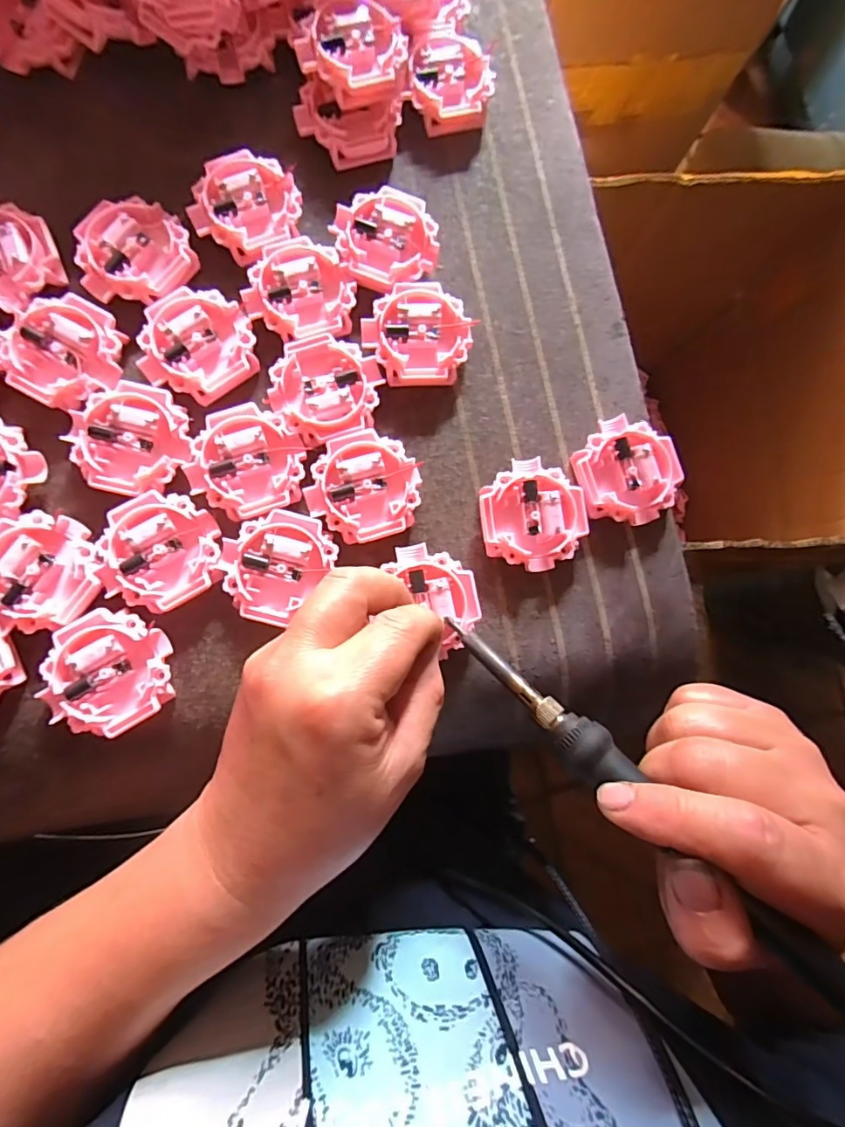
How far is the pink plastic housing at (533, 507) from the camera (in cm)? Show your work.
Opposite edges: (536, 457), (536, 572)
True span ≈ 5.8 cm
Span in the image = 572 − 457 = 115 px
Focal length ≈ 510 px
Depth = focal length × true span / span in the image = 510 × 5.8 / 115 = 25.7 cm
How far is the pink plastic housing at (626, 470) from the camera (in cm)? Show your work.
Opposite edges: (571, 470), (682, 470)
True span ≈ 5.8 cm
Span in the image = 682 − 571 = 111 px
Depth = focal length × true span / span in the image = 510 × 5.8 / 111 = 26.6 cm
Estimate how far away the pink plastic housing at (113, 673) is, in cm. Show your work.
Opposite edges: (36, 693), (174, 692)
True span ≈ 6.2 cm
Span in the image = √((174 − 36)² + (693 − 692)²) = 138 px
Depth = focal length × true span / span in the image = 510 × 6.2 / 138 = 22.9 cm
